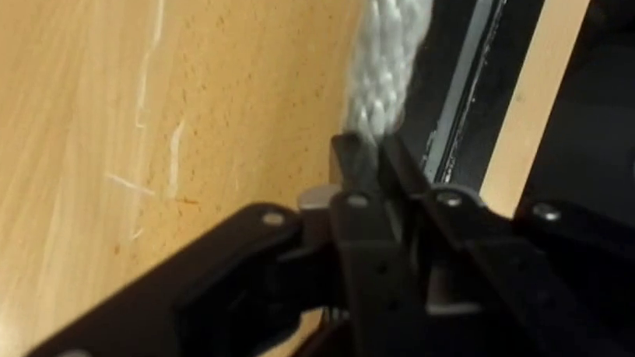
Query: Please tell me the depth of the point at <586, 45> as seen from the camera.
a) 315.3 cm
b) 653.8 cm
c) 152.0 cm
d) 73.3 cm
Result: c
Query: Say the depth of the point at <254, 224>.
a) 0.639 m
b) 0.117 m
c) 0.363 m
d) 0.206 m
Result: b
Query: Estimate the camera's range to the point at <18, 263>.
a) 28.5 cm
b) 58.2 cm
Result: a
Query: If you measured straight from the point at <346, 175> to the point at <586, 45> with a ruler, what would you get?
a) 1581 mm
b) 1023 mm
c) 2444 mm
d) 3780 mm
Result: a
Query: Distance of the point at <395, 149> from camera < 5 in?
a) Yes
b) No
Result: b
